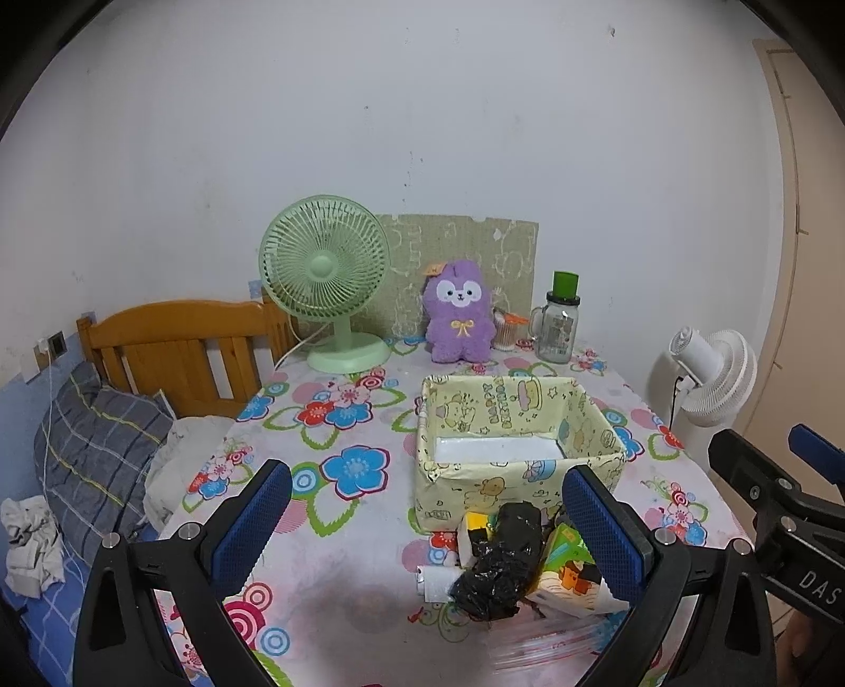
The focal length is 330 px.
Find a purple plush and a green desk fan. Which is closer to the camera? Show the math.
Purple plush: at (458, 312), depth ~ 62.0 cm
Green desk fan: at (328, 285), depth ~ 48.3 cm
Comparison: 48.3 < 62.0
Closer to the camera: green desk fan
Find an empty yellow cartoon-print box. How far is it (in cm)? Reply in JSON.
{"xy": [528, 468], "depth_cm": 24.8}
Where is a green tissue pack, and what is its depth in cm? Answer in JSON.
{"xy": [572, 576], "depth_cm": 19.2}
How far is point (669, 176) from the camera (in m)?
0.565
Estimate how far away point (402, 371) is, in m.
0.609
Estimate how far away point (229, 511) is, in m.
0.073
